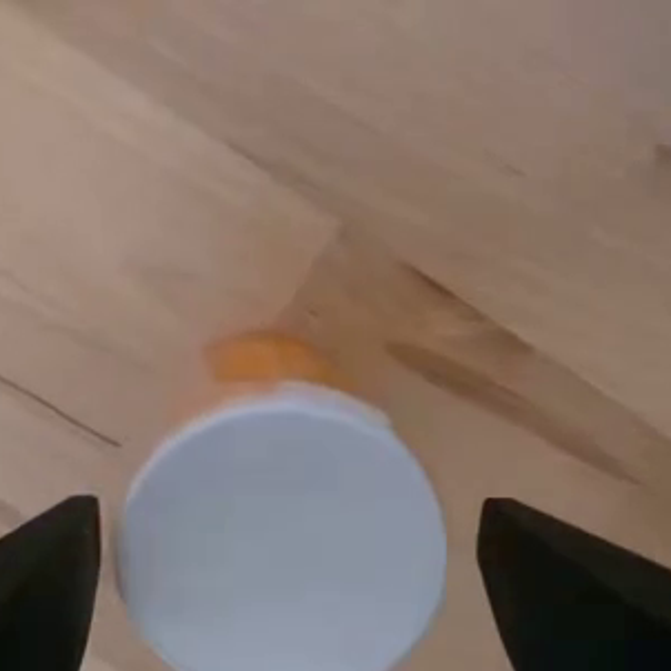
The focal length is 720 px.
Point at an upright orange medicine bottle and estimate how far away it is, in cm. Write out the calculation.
Pixel: (281, 534)
Opposite edges: (151, 455), (429, 619)
Apparent size = sqrt((429 - 151)^2 + (619 - 455)^2) = 323 px
Actual size: about 4.4 cm
Distance = focal length * actual size / apparent size = 720 * 4.4 / 323 = 9.8 cm
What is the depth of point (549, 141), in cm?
14.2
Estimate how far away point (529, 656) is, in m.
0.09
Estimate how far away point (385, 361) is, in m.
0.15
